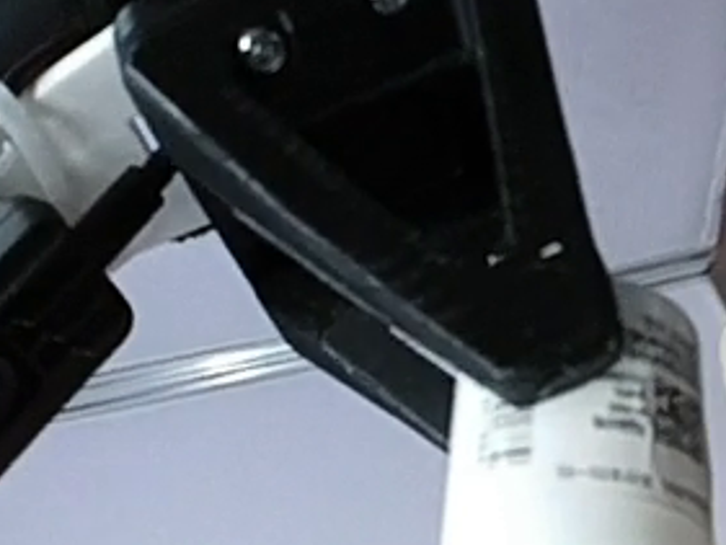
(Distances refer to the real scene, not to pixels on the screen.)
[request] How far apart, point to point, are the point at (598, 50) and the point at (210, 94)?
[reply] 71.1 centimeters
[request] How far back from the lens is the point at (205, 497)?
[reply] 88.8 centimeters
[request] So which is further, the point at (210, 94) or the point at (577, 383)?
[reply] the point at (210, 94)
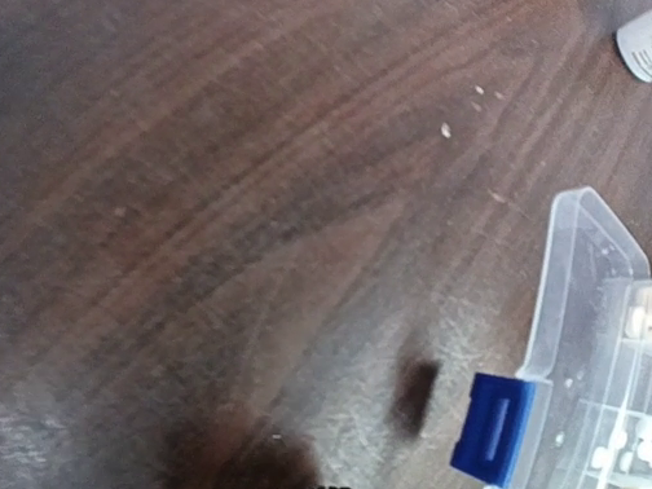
[request] How far apart, point to point, are the point at (617, 459) and the point at (580, 289)?
[reply] 6.6 centimeters
[request] How far back from the lens is the point at (167, 215)?
[reply] 9.6 centimeters
[request] So which is further, the point at (21, 476) or the point at (493, 210)?
[reply] the point at (493, 210)
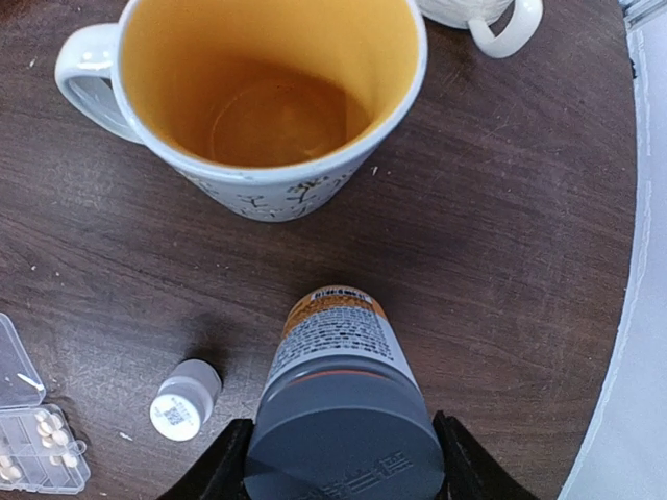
[request] How far apart, point to point, are the point at (351, 116) and the point at (47, 378)?
[reply] 25.3 centimeters
[request] How far back from the lens is the point at (351, 116)?
[reply] 16.7 centimeters
